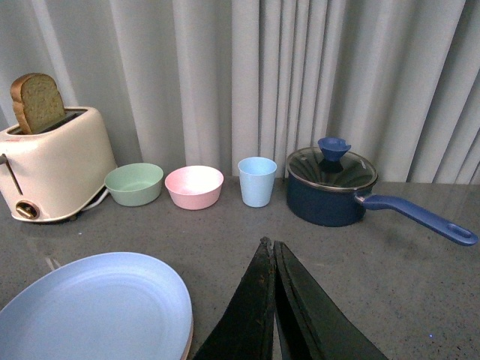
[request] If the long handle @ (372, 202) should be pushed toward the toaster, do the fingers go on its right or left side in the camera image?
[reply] Right
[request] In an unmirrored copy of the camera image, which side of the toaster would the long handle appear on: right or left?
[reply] Right
